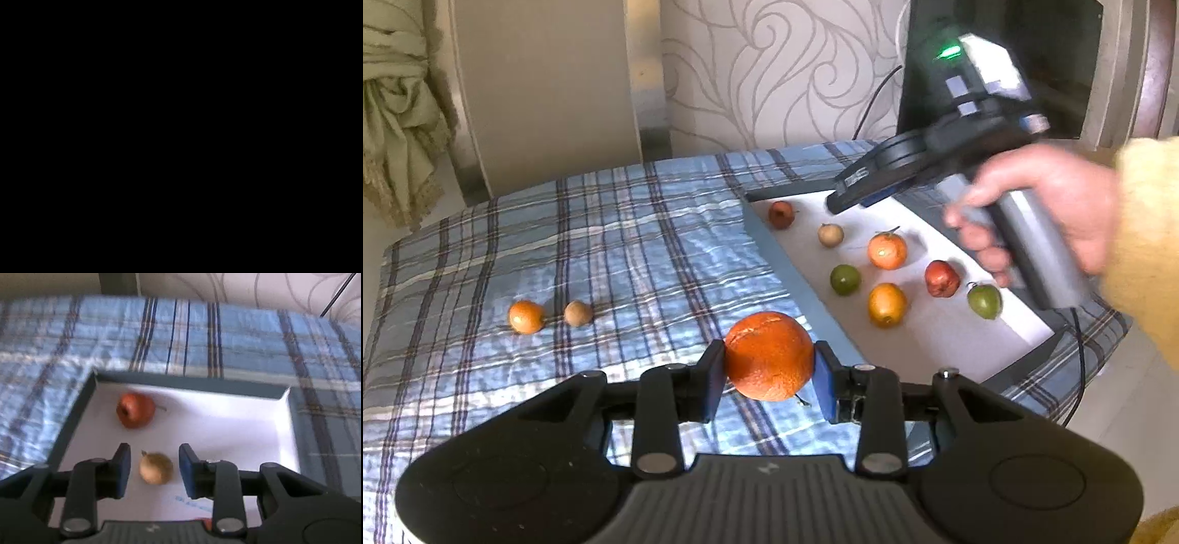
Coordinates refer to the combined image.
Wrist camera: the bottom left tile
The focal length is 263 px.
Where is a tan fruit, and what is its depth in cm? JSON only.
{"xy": [156, 468], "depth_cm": 17.9}
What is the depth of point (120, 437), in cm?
22.2
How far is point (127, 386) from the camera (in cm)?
23.1
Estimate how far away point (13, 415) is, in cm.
25.0
